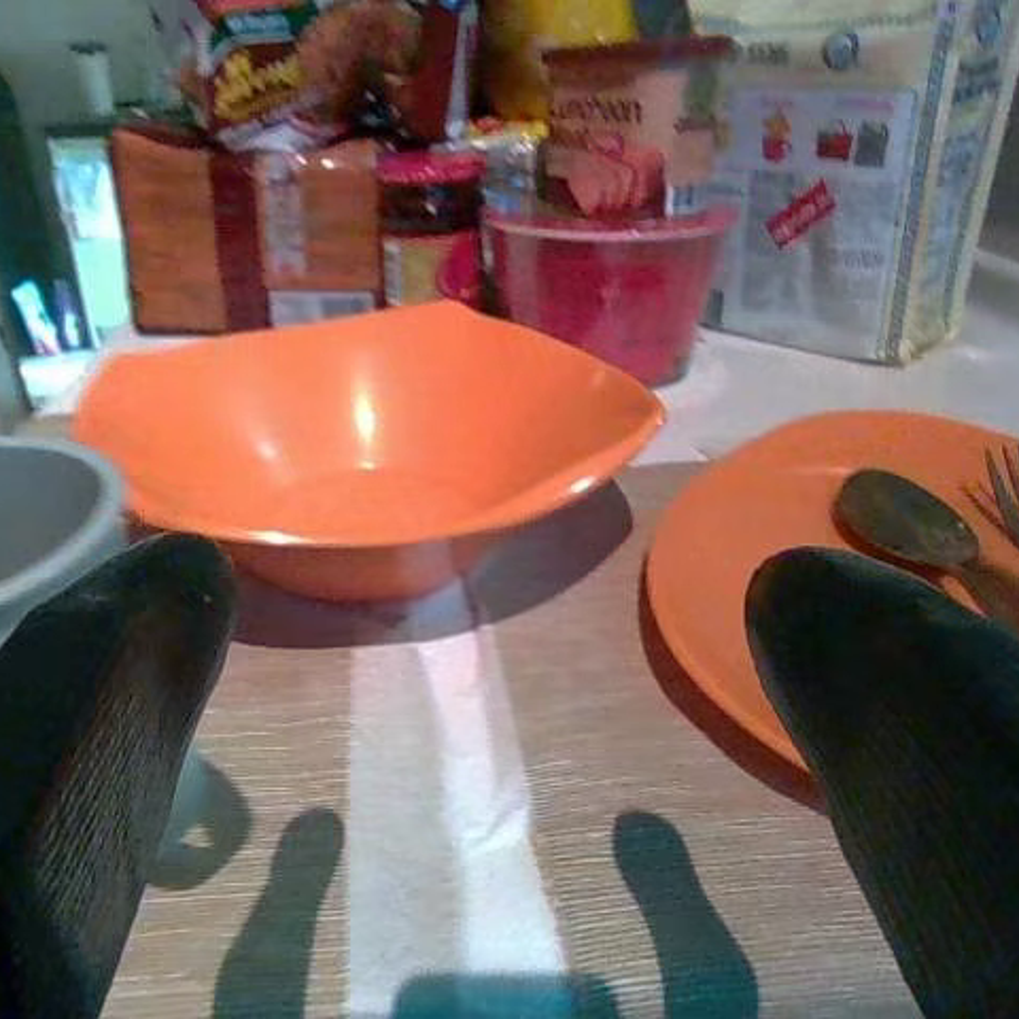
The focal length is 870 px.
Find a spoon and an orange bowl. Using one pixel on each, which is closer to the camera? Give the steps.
Spoon: pixel (882, 508), depth ≈ 30.2 cm
Orange bowl: pixel (355, 455), depth ≈ 35.4 cm
Comparison: 30.2 < 35.4
Answer: spoon
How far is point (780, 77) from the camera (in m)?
0.430
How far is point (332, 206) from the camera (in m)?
0.500
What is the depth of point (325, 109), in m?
0.486
